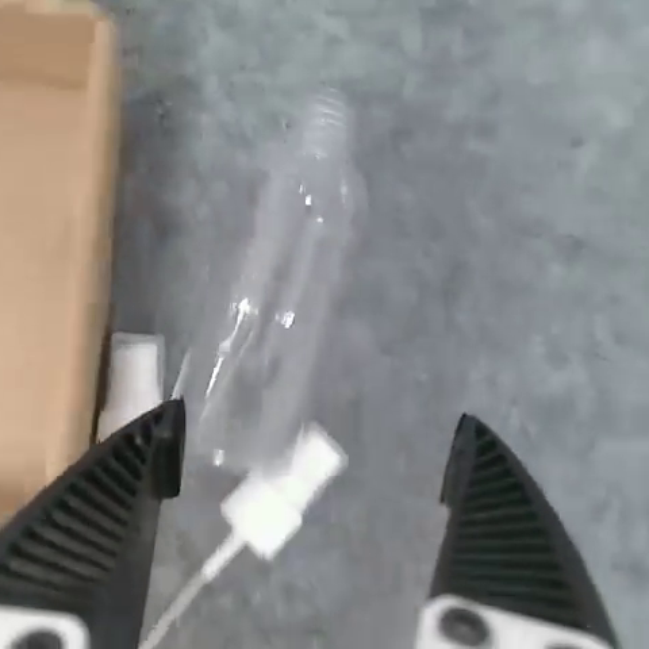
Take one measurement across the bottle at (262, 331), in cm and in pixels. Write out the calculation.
True size ≈ 13.9 cm
Endpoints: (223, 465), (334, 90)
Size in the image = √((334 - 223)² + (465 - 90)²) = 391 px
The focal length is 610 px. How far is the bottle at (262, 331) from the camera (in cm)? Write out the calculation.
Depth = focal length × true size / size in the image = 610 × 13.9 / 391 = 21.7 cm
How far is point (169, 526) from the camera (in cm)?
20.3
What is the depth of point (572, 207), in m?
0.224
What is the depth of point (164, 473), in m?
0.116
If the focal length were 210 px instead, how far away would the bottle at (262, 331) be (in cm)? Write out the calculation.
Depth = focal length × true size / size in the image = 210 × 13.9 / 391 = 7.5 cm
